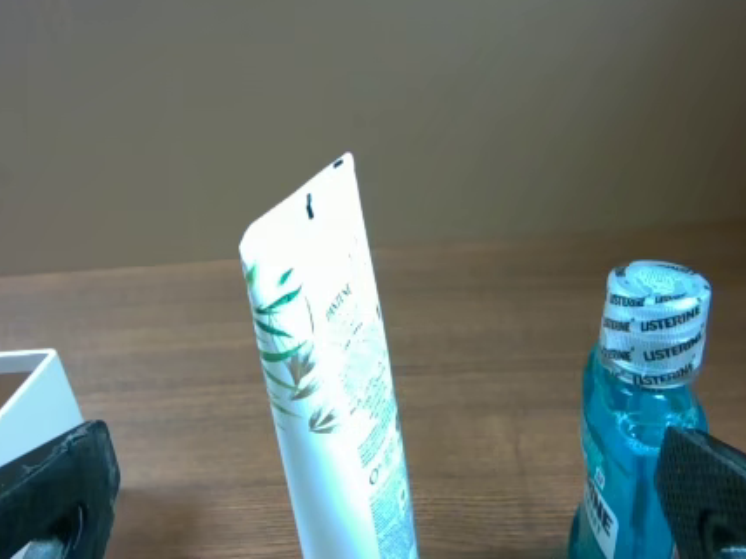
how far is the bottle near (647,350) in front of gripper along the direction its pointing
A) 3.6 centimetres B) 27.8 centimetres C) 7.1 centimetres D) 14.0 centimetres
C
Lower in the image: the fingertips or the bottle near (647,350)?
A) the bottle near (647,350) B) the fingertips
B
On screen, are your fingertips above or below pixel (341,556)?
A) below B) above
B
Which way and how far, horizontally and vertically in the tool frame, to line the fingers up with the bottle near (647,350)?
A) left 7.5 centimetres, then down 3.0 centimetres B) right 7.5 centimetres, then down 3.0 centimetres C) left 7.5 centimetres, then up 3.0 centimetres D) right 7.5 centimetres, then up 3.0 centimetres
B
